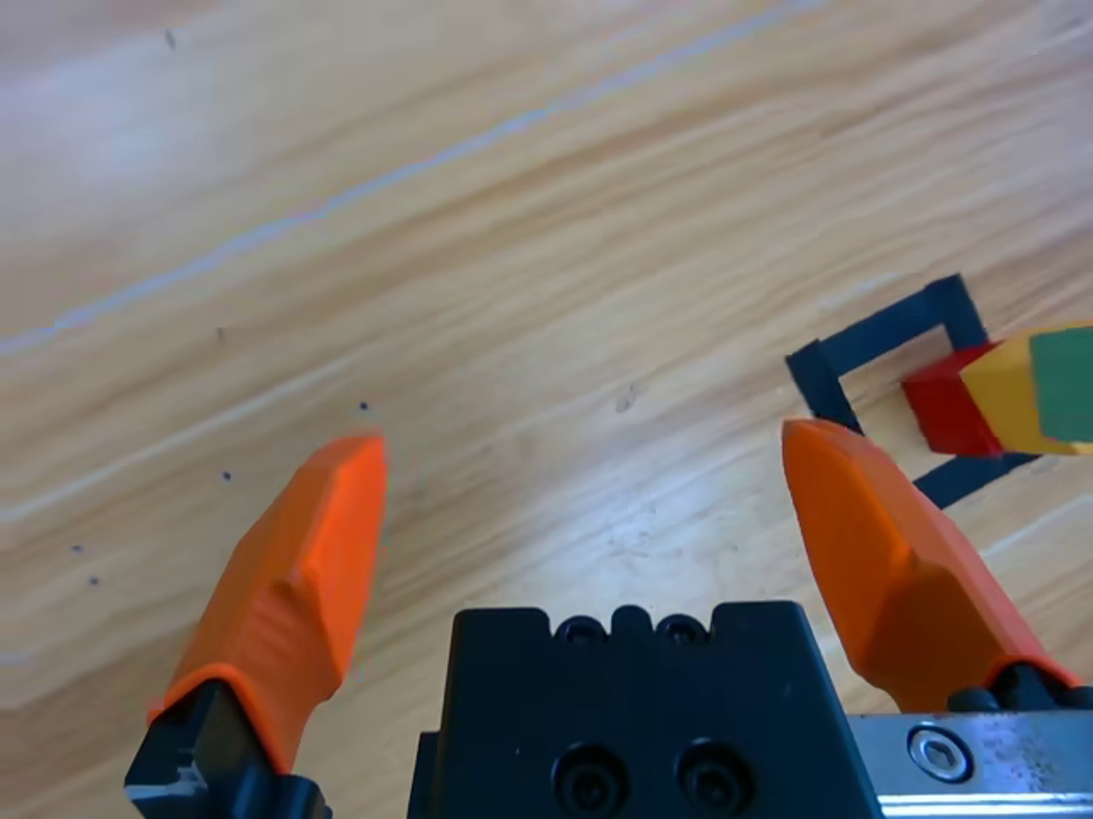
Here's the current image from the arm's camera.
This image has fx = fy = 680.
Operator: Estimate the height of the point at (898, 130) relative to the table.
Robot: 0 millimetres.
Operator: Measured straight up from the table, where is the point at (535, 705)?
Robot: 239 millimetres.
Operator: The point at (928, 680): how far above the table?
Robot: 219 millimetres.
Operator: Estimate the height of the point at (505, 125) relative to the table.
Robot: 0 millimetres.
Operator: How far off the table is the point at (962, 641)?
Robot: 227 millimetres.
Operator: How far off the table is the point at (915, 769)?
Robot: 246 millimetres.
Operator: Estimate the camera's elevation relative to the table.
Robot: 310 millimetres.
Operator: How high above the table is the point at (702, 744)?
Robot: 245 millimetres.
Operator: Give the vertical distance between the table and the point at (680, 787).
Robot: 248 millimetres.
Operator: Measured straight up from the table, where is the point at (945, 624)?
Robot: 224 millimetres.
